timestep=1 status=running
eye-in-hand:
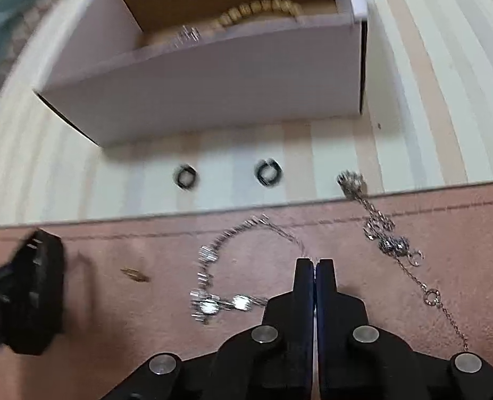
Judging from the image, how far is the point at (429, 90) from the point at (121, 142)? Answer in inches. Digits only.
8.0
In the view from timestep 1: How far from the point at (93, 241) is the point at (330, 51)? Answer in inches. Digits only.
6.9
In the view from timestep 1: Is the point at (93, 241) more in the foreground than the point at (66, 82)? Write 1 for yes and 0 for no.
0
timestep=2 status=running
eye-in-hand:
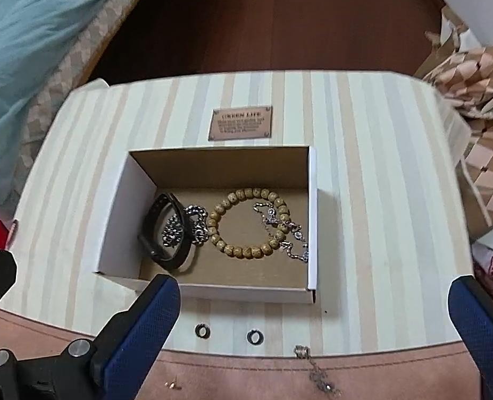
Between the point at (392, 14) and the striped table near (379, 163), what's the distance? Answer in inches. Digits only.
46.3
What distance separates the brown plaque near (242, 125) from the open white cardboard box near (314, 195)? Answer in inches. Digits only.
6.7
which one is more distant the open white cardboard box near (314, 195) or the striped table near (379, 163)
striped table
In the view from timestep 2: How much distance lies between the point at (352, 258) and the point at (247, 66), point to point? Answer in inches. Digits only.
37.8
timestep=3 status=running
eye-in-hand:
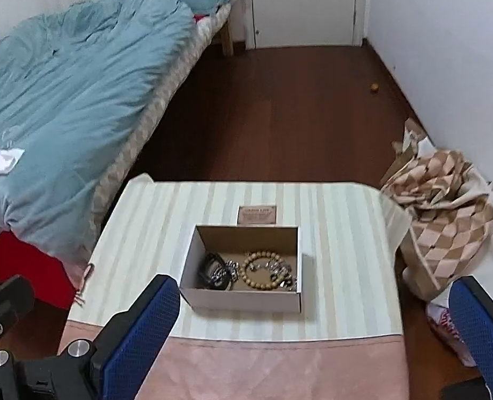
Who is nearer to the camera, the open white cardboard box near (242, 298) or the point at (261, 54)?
open white cardboard box near (242, 298)
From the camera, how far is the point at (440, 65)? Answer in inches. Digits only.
43.1
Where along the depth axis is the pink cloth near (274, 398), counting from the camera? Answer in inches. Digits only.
15.8
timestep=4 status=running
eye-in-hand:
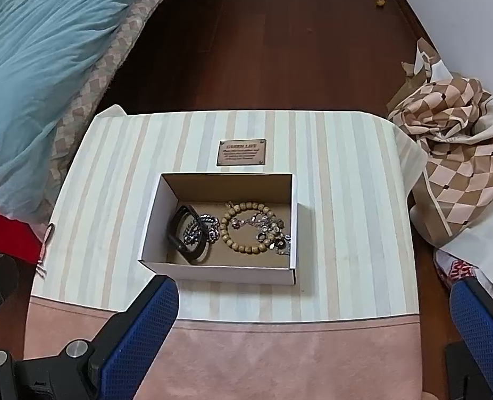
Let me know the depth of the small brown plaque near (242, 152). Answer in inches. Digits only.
20.0
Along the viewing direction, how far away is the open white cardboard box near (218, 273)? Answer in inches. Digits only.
14.6
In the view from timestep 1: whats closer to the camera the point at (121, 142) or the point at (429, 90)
point at (429, 90)
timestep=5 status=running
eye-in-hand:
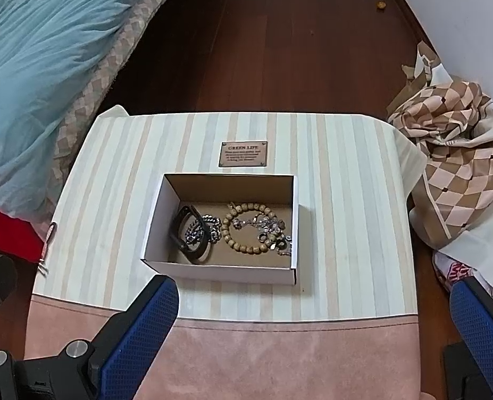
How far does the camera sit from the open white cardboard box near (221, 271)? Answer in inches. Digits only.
14.7
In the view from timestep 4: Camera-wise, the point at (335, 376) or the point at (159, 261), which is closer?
point at (335, 376)
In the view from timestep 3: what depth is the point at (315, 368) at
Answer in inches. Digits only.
16.6
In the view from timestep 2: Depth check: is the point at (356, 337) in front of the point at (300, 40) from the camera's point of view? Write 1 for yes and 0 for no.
1
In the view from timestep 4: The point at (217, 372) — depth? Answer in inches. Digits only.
14.2
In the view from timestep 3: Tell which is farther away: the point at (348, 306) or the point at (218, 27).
point at (218, 27)
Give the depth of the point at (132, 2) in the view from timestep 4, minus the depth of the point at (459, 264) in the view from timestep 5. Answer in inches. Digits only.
7.0
